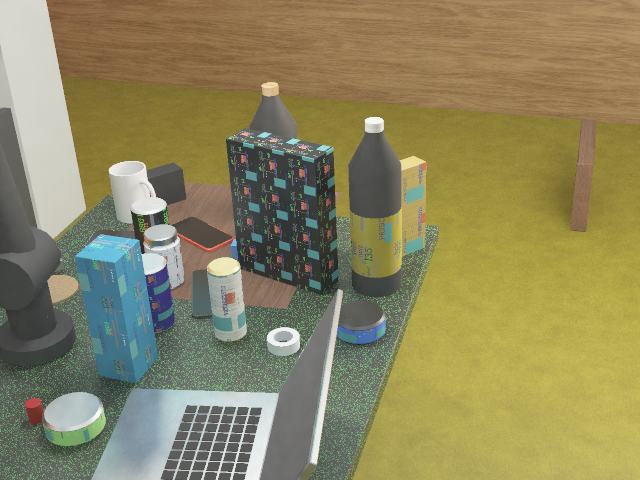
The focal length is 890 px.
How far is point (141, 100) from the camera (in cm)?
435.2
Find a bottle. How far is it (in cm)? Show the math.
Pixel: (375, 214)
Endpoints: (374, 117), (374, 296)
Span in the image = 296 - 117 = 179 px
Actual span ≈ 31.6 cm
Depth = focal length × actual span / span in the image = 890 × 31.6 / 179 = 157.1 cm
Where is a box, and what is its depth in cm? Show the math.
Pixel: (168, 182)
Endpoints: (162, 166), (173, 202)
Span in the image = √((173 - 162)² + (202 - 166)²) = 38 px
Actual span ≈ 7.9 cm
Depth = focal length × actual span / span in the image = 890 × 7.9 / 38 = 185.0 cm
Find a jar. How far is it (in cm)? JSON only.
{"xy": [167, 247], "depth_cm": 156.2}
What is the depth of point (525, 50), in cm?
382.7
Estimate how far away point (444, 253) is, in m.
2.937
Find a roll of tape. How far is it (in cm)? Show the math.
Pixel: (285, 346)
Endpoints: (267, 341), (299, 341)
Span in the image = 299 - 267 = 32 px
Actual span ≈ 5.1 cm
Depth = focal length × actual span / span in the image = 890 × 5.1 / 32 = 141.8 cm
